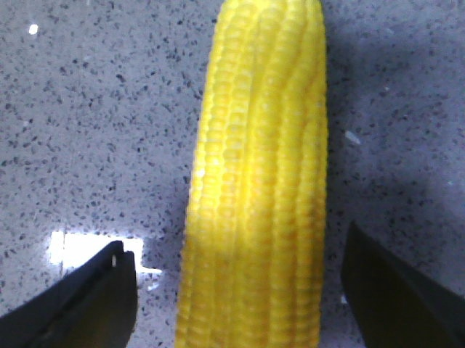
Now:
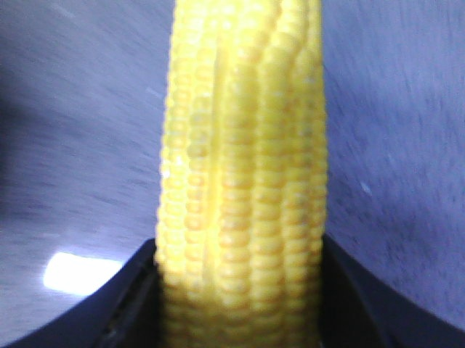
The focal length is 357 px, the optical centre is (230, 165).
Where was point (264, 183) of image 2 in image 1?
moved
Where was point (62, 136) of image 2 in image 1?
out of view
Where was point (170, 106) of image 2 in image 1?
moved
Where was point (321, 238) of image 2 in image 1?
on the gripper
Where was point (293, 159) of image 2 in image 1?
moved
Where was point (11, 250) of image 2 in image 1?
out of view
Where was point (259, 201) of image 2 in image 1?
moved
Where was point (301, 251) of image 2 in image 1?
moved
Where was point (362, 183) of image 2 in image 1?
[342, 127]
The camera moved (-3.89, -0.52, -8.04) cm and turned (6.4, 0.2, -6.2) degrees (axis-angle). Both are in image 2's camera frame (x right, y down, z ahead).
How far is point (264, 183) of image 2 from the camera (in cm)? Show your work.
Match in image 1: it moved, so can't triangulate
Depth by eye ≈ 8.1 cm
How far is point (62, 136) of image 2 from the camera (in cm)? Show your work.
Match in image 1: out of view, so can't triangulate
Depth by eye ≈ 25.1 cm
